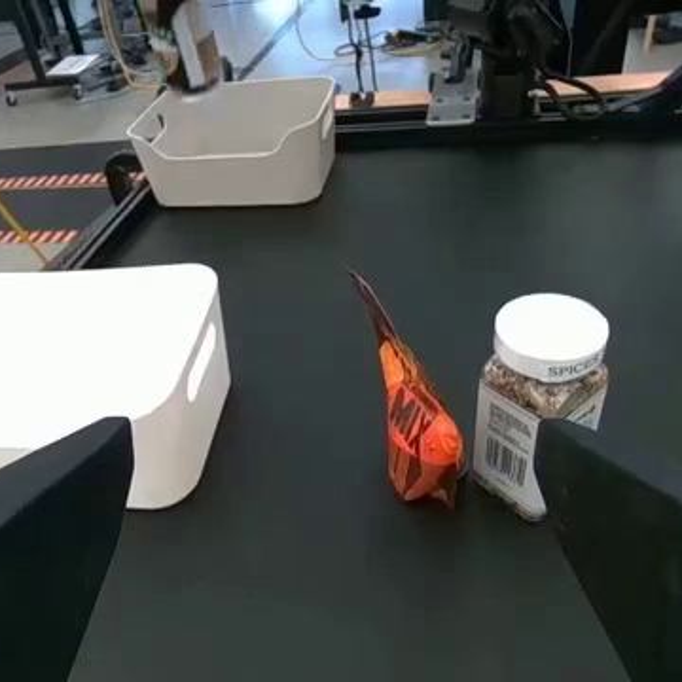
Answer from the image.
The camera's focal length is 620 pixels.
**Question:** gripper pushed 0.065 m where it points... still short of the jar at x=544, y=379?
**Answer:** yep

**Question:** Lateral offset direction of the jar at x=544, y=379 relative to the TCP: left or right? Use a full sentence.
**Answer:** With the gripper as reference, the jar at x=544, y=379 sits to the right.

